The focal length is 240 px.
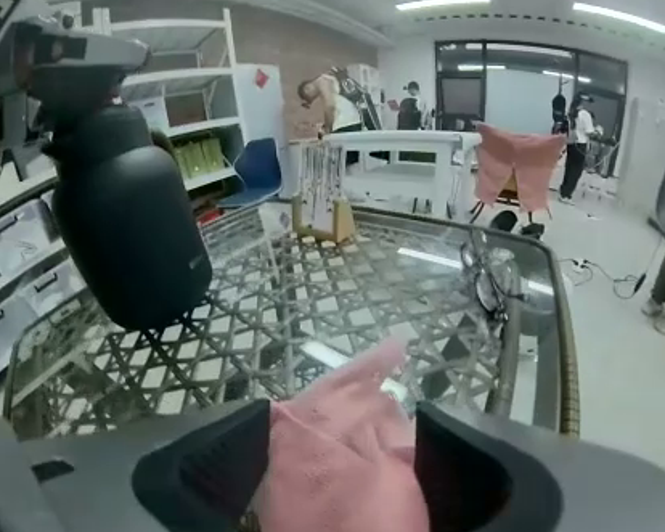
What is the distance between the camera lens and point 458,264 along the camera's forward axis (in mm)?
297

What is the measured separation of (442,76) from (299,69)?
2.839 m

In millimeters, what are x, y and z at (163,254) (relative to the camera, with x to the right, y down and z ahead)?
(-159, -13, 202)

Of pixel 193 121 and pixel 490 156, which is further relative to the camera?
pixel 193 121

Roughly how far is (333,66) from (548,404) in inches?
181.29

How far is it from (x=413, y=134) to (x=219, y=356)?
0.933m

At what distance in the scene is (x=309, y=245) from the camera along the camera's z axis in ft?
1.254

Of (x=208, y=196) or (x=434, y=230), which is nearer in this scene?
(x=434, y=230)

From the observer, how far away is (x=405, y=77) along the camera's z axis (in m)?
4.085

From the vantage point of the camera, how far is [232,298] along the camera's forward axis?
280 millimetres

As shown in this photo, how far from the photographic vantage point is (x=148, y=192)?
179 millimetres

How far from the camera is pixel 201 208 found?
2.251 m

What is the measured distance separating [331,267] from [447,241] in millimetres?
184

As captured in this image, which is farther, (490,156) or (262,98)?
(262,98)

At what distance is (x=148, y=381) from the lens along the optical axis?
178 millimetres

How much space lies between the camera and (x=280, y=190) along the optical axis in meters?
1.857

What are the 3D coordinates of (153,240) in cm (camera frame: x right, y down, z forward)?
(-16.2, -2.6, 19.2)

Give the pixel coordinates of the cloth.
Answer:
(331,468)
